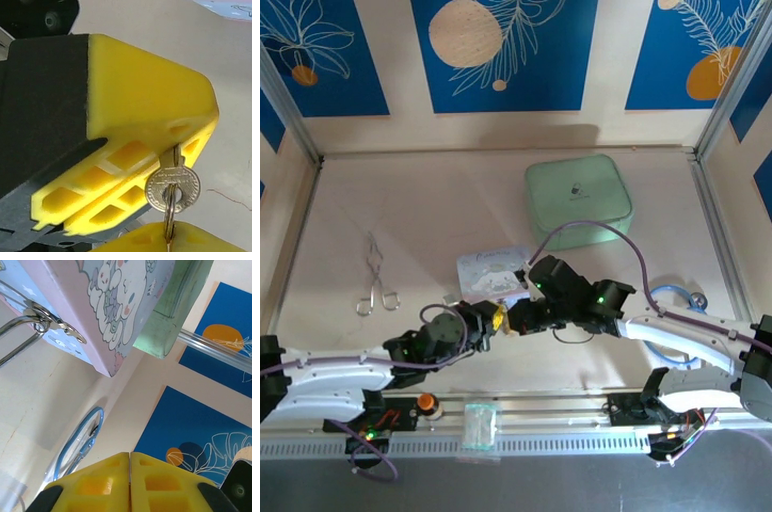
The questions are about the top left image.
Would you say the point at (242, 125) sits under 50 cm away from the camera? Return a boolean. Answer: True
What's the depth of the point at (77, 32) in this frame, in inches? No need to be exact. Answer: 13 in
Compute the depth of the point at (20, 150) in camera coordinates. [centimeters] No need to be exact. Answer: 9 cm
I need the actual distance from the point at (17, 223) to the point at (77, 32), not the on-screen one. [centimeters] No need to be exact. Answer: 28 cm
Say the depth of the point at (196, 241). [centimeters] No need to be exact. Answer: 8 cm
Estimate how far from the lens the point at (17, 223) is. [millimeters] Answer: 92 mm
